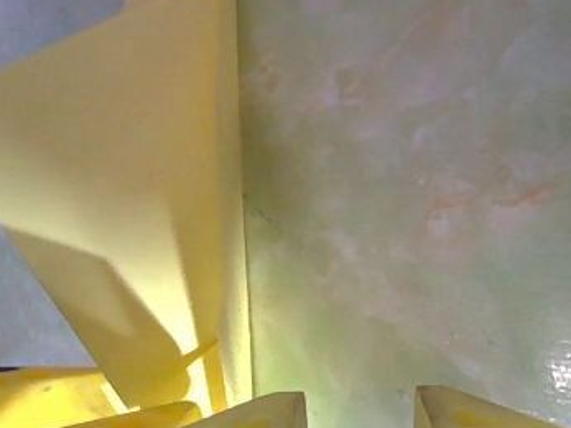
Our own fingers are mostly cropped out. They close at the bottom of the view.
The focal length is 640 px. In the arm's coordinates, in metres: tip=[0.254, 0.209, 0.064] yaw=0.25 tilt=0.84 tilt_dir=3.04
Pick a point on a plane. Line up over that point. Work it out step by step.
Plane: pixel (130, 185)
Spot straight below the gripper: (548, 315)
Gap right in the image: about -0.108 m
Gap up in the image: about 0.018 m
Image right, in the arm's axes = (cos(yaw), sin(yaw)) = (cos(0.25), sin(0.25)) = (0.969, 0.247)
Image up, in the arm's axes = (-sin(yaw), cos(yaw)) = (-0.247, 0.969)
Move = gap right * image right + gap up * image up = -0.108 * (0.969, 0.247) + 0.018 * (-0.247, 0.969) = (-0.109, -0.009) m
Target = tip + move = (0.254, 0.209) + (-0.109, -0.009) = (0.145, 0.200) m
Distance to move = sqrt((-0.109)^2 + (-0.009)^2) = 0.109 m
Lined up before the move (within 0.02 m)? 0.109 >= 0.02, so no
